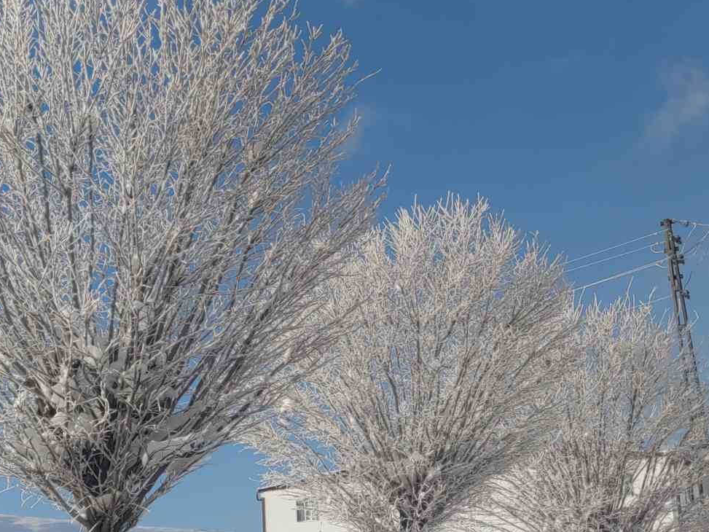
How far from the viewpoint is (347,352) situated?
54.0ft

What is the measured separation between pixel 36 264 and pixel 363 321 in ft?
29.1

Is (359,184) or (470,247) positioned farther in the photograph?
(470,247)

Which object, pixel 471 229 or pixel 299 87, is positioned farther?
pixel 471 229

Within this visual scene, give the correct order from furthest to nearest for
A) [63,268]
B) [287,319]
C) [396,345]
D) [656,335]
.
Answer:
1. [656,335]
2. [396,345]
3. [287,319]
4. [63,268]

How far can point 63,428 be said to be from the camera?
7.98 metres

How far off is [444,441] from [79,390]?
909cm

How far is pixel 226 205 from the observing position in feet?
28.6

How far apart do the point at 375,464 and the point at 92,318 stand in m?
9.14

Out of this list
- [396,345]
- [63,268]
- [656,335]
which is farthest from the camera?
[656,335]

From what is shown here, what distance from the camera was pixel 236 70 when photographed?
8.86m

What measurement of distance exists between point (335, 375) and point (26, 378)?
8970 millimetres

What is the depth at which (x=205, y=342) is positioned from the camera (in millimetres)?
8600

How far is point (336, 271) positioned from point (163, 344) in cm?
285

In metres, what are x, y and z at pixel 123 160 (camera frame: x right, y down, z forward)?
(-2.02, -0.92, 8.01)

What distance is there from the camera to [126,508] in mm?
8453

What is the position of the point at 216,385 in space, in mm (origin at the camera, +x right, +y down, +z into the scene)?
(-1324, 1146, 8777)

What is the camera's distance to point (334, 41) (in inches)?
393

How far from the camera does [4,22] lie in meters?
8.15

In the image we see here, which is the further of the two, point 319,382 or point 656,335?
point 656,335

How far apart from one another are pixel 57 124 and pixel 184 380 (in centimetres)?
259

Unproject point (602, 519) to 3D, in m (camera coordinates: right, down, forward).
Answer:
(5.76, 5.89, 21.40)

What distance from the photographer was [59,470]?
8.23m
